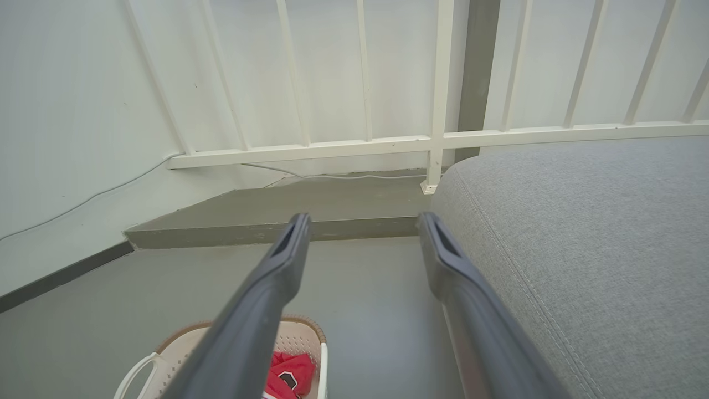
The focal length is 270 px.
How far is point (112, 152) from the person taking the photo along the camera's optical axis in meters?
0.778

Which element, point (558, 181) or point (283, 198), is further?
point (283, 198)

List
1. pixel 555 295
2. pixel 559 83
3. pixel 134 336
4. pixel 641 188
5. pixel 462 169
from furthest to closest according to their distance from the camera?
pixel 559 83, pixel 134 336, pixel 462 169, pixel 641 188, pixel 555 295

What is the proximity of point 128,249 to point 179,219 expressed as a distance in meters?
0.198

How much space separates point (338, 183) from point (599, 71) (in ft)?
2.823

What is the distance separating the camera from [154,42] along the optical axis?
747 millimetres

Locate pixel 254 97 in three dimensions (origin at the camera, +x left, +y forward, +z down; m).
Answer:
(0.339, 0.918, -0.346)

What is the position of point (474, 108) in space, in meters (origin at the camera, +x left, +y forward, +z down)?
(-0.426, 0.958, -0.323)

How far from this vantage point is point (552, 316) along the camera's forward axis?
231 mm

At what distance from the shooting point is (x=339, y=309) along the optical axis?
24.60 inches

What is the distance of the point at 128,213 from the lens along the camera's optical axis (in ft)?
2.816

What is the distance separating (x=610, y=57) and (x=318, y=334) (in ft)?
3.321

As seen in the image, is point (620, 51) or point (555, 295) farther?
point (620, 51)

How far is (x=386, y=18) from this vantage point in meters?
0.799

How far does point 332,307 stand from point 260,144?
64.1 cm

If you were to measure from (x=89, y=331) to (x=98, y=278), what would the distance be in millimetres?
224

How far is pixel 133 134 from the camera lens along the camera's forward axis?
2.612 ft

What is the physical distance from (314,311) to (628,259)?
21.86 inches

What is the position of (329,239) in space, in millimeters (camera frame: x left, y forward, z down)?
(76, 846, 123)

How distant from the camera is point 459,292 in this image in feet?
0.236

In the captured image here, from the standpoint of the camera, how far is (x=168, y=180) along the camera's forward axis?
0.906 m

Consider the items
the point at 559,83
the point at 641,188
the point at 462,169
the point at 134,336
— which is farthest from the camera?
the point at 559,83

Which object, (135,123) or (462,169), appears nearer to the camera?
(462,169)
